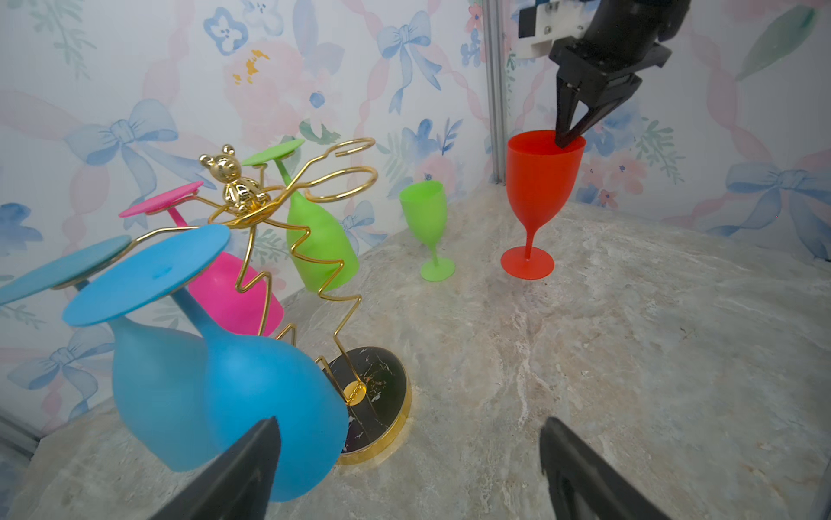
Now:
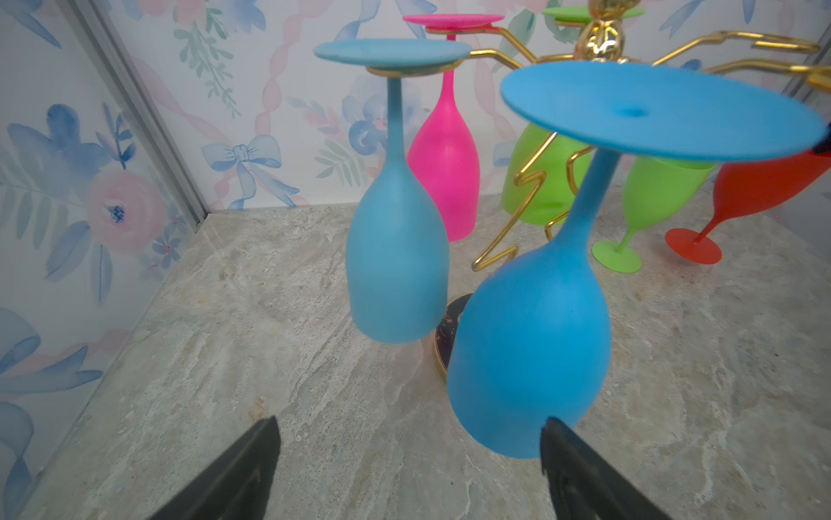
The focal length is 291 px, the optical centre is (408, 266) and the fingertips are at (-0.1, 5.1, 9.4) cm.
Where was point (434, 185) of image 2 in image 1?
[216, 308]
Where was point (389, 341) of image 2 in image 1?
[199, 465]
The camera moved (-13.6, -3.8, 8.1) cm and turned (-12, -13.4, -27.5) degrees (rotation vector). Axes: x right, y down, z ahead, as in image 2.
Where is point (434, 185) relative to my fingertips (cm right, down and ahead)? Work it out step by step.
Same point in image 1: (216, 308)
Lens distortion: small
Corrected for the turn = (216, 308) rotated by (12, 13.4, 27.5) degrees = (313, 178)
Shift in x = 313 - 434 = -121 px
Pixels from centre = 313 - 408 = -95 px
Depth = (focal length × move right - pixels from centre × move ahead) / shift = (291 × (-13.6) - (-95) × 8.1) / (-121) = (-3957.6 - (-769.5)) / (-121) = -3188.1 / (-121) = 26.3 cm
Right of the camera ≈ 2.3 cm
Down from the camera ≈ -6.9 cm
Offset = (right, down, depth) - fingertips = (2.3, -6.9, 26.3) - (-0.1, 5.1, 9.4) = (2.4, -12.0, 16.9) cm
Is that point where the fingertips would close? no
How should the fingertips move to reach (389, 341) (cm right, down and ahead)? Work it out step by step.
Same point in image 1: (199, 465)
Lens distortion: small
Corrected for the turn = (199, 465) rotated by (12, 13.4, 27.5) degrees = (258, 291)
Shift in x = 258 - 389 = -131 px
Pixels from centre = 258 - 408 = -150 px
Depth = (focal length × move right - pixels from centre × move ahead) / shift = (291 × (-13.6) - (-150) × 8.1) / (-131) = (-3957.6 - (-1215)) / (-131) = -2742.6 / (-131) = 20.9 cm
Right of the camera ≈ -1.4 cm
Down from the camera ≈ 5.0 cm
Offset = (right, down, depth) - fingertips = (-1.4, 5.0, 20.9) - (-0.1, 5.1, 9.4) = (-1.3, -0.1, 11.5) cm
Is that point where the fingertips would close? no
